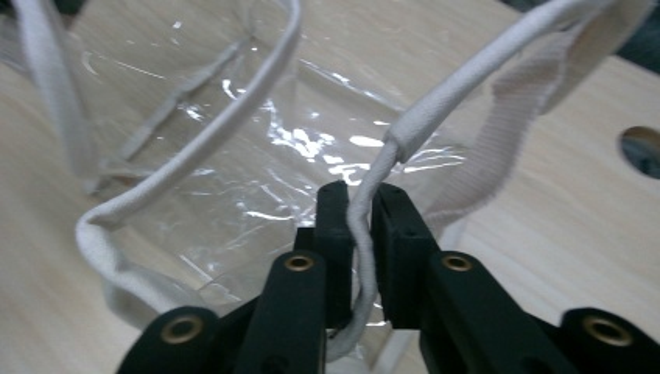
Question: For the spot at pixel column 305, row 36 and the spot at pixel column 556, row 142, whose distance to the camera is larger?
Answer: The spot at pixel column 305, row 36

